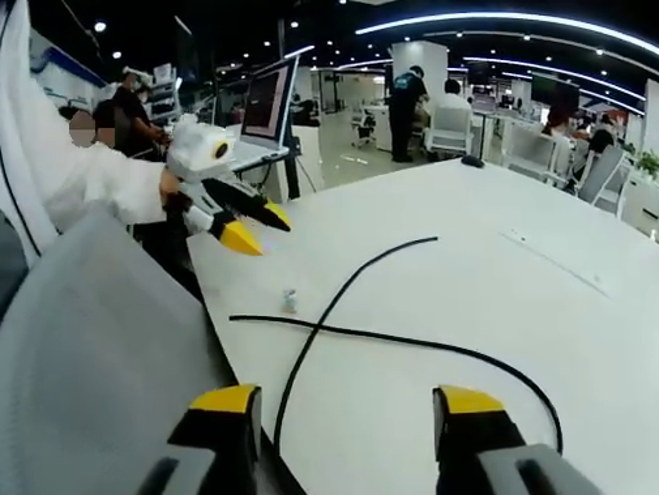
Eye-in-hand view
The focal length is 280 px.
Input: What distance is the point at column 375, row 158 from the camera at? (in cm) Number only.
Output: 400.9
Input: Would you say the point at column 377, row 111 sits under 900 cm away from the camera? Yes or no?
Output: yes
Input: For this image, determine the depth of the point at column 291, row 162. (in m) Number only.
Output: 0.770
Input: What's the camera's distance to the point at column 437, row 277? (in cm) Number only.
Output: 41.8
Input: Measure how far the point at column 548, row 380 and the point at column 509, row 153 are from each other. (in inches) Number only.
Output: 95.5
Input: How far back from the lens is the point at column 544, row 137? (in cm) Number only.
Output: 159.3
